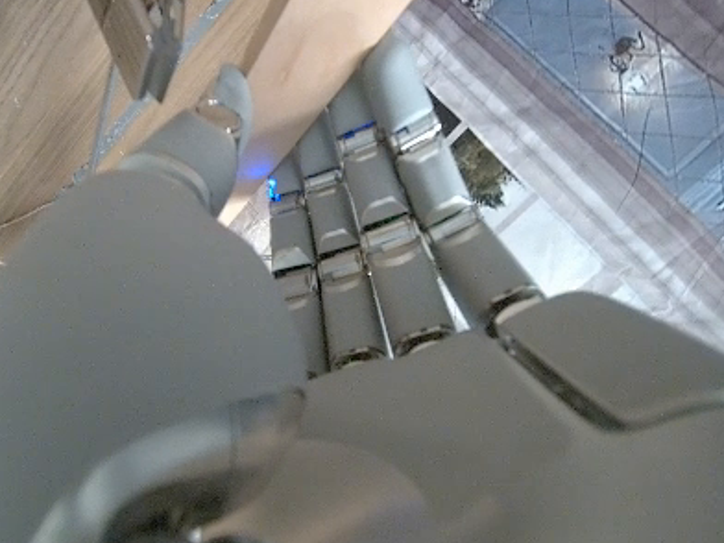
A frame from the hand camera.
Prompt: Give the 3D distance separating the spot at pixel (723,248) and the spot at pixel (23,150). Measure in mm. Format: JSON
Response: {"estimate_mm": 726}

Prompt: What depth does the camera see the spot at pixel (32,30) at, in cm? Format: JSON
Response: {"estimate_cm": 20.4}

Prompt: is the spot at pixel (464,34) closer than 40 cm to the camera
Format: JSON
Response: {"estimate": false}

